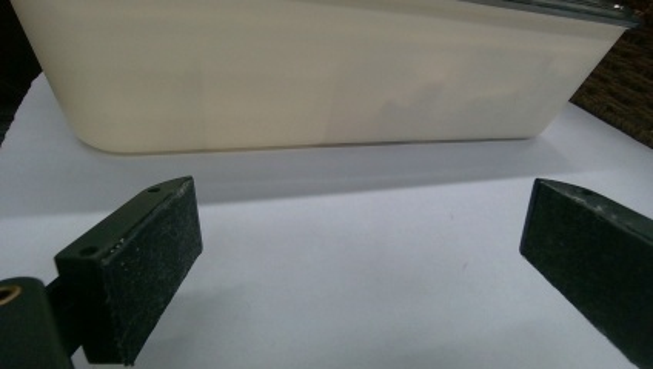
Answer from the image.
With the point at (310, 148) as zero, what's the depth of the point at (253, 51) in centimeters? -4.4
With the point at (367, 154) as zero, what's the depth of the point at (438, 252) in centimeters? -4.5
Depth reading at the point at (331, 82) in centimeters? 14.6
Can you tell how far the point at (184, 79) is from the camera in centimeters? 12.7
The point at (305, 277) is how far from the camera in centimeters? 11.3
